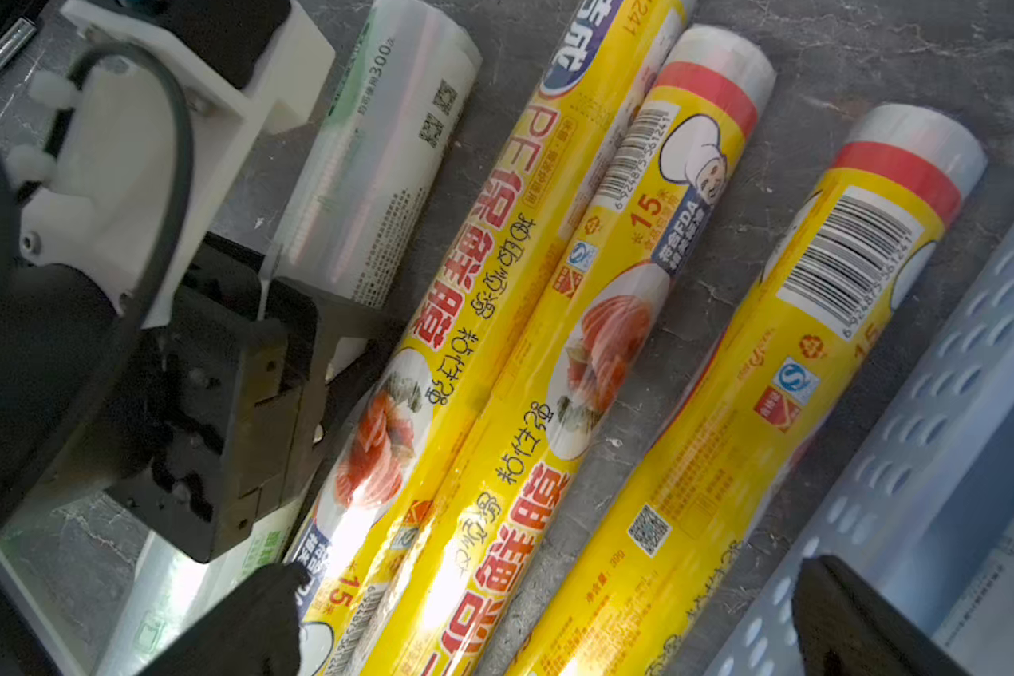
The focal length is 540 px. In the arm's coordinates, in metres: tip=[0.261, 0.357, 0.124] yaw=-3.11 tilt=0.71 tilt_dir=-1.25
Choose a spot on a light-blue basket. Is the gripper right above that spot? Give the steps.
Light-blue basket: at (913, 515)
Spot straight below the gripper: (605, 524)
Gap right in the image ≈ 0.070 m
Gap up in the image ≈ 0.014 m
Image right, in the arm's axes = (cos(yaw), sin(yaw)) = (cos(-3.11), sin(-3.11)) = (-1.000, -0.032)
Image up, in the arm's axes = (-sin(yaw), cos(yaw)) = (0.032, -1.000)
Move = gap right × image right + gap up × image up = 0.070 × (-1.000, -0.032) + 0.014 × (0.032, -1.000) = (-0.070, -0.016) m
New position = tip + move = (0.261, 0.357) + (-0.070, -0.016) = (0.191, 0.341) m
Distance to move = √((-0.070)² + (-0.016)²) = 0.072 m
Lined up (within 0.02 m)? 0.072 ≥ 0.02, so no
